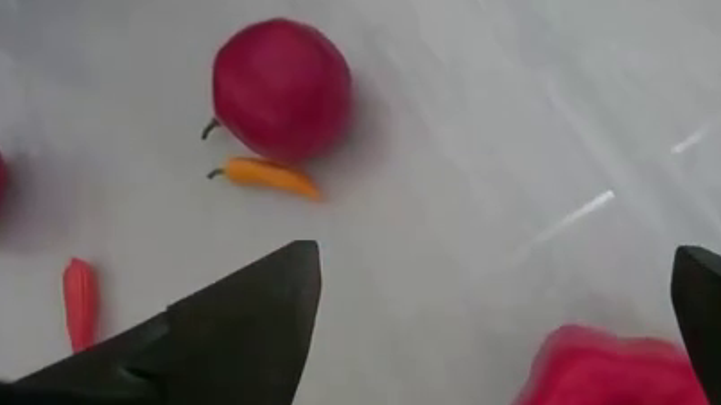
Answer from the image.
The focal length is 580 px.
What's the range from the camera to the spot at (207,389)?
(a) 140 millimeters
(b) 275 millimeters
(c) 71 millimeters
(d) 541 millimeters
(c) 71 millimeters
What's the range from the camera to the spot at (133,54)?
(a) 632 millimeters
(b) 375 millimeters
(b) 375 millimeters
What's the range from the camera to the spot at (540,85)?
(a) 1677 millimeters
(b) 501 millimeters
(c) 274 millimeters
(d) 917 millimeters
(c) 274 millimeters
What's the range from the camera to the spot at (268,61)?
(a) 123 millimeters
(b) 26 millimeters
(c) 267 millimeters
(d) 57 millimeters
(c) 267 millimeters
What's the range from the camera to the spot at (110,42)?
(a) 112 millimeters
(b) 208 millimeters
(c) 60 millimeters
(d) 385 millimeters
(d) 385 millimeters
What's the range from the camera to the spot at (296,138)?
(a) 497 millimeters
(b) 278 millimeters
(b) 278 millimeters
